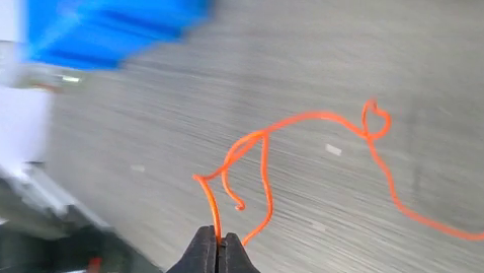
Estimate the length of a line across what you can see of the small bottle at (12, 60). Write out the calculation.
Actual size ≈ 6.2 cm
Edge pixels: (8, 87), (15, 43)
Size in the image = sqrt((15 - 8)^2 + (87 - 43)^2) = 45 px
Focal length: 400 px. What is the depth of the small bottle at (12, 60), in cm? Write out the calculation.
Distance = focal length * actual size / size in the image = 400 * 6.2 / 45 = 55.1 cm
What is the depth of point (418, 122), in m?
0.26
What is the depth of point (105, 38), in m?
0.43
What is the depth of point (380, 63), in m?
0.27
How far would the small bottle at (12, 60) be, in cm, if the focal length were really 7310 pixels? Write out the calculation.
Distance = focal length * actual size / size in the image = 7310 * 6.2 / 45 = 1007.2 cm
